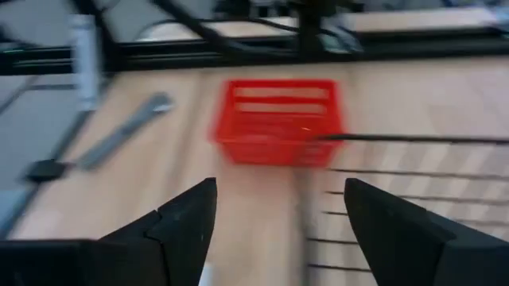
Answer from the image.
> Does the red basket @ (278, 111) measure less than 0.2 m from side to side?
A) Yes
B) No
A
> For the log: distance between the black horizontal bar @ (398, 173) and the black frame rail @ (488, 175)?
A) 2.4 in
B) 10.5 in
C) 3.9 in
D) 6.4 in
C
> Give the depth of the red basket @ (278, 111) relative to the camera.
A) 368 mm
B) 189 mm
A
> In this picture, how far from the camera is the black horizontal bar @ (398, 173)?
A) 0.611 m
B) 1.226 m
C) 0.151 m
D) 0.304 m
D
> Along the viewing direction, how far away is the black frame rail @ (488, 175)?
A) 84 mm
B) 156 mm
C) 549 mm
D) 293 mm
D
